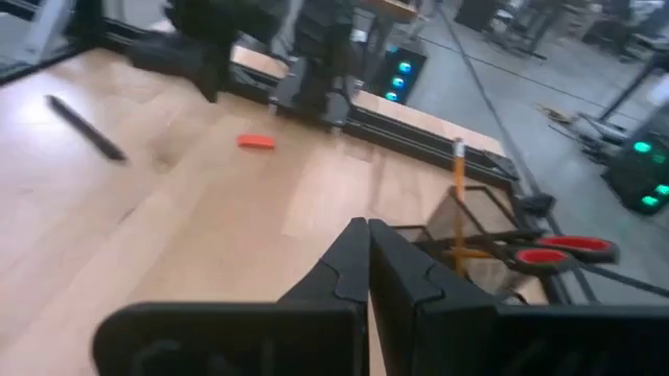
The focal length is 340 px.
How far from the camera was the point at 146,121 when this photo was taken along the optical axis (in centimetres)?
43.7

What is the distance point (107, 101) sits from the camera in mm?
444

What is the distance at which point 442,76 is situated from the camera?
3748 mm

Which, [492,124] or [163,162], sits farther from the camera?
[492,124]

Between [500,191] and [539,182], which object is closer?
[500,191]

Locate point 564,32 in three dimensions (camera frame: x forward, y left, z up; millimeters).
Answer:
(4889, -3356, 2227)

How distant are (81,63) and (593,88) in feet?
19.343

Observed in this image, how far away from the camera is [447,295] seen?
62mm

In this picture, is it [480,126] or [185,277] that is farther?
[480,126]

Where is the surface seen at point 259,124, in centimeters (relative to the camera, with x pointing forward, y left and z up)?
(50.6, 10.9, 9.2)

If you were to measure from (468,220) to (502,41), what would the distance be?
5.848 metres

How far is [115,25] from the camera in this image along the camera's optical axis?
0.547 metres

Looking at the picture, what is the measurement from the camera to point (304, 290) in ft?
0.208

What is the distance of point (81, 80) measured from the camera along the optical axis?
1.507 feet

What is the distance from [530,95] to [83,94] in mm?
4706

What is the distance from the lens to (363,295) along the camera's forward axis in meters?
0.064

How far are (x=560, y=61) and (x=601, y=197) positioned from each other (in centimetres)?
333.0
